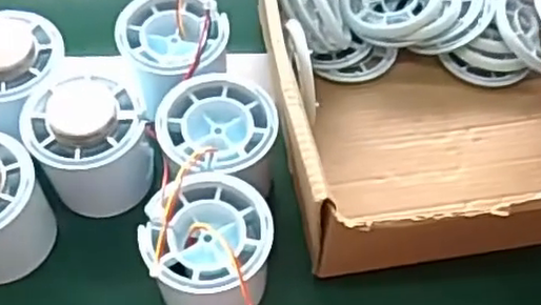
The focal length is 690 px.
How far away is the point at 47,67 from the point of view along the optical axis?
0.34 meters

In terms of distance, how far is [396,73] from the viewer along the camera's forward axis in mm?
400

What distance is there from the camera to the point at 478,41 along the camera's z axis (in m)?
0.39

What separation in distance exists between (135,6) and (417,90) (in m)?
0.16

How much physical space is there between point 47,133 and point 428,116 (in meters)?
0.20

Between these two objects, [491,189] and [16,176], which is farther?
[491,189]

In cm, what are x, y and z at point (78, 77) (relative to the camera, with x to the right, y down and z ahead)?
(-9.1, -3.5, 33.4)

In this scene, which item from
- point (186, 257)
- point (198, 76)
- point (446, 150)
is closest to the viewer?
point (186, 257)

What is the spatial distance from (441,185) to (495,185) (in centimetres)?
2.8

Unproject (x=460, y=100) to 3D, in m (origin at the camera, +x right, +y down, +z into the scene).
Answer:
(0.108, -0.030, 0.392)

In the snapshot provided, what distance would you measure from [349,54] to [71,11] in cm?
18.4

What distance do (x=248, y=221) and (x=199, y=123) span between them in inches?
2.37

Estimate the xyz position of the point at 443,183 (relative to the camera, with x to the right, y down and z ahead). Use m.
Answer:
(0.091, 0.016, 0.361)

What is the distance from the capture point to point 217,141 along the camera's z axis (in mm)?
329

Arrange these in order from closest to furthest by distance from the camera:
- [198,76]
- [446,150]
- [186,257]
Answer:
[186,257] → [198,76] → [446,150]

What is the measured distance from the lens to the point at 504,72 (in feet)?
1.30

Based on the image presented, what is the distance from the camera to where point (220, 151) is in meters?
0.32

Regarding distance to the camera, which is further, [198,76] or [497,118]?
[497,118]

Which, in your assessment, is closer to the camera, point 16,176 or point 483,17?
point 16,176

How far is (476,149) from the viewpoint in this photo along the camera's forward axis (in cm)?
37.2

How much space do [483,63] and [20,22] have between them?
24.9 centimetres

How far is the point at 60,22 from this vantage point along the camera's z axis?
1.490ft

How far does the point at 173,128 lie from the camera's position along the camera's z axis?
32.6 cm
